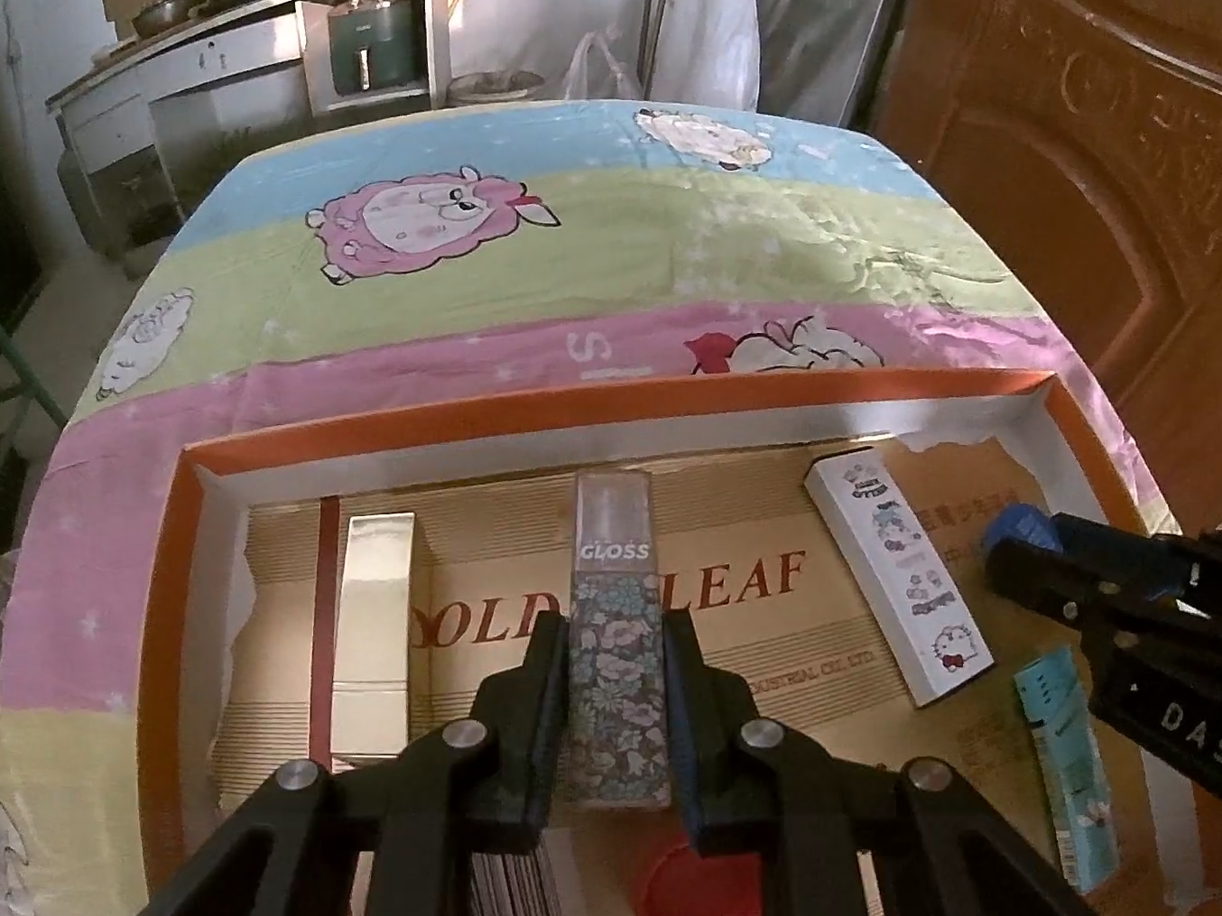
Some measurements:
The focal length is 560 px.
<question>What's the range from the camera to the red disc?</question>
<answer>About 8.7 centimeters</answer>
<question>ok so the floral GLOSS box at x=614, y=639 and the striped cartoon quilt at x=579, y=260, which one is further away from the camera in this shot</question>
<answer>The striped cartoon quilt</answer>
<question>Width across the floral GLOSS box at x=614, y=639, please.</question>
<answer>About 1.9 centimeters</answer>
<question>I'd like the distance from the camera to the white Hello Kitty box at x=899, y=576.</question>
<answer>About 13.2 centimeters</answer>
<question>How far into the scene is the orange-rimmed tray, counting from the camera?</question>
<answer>About 13.7 centimeters</answer>
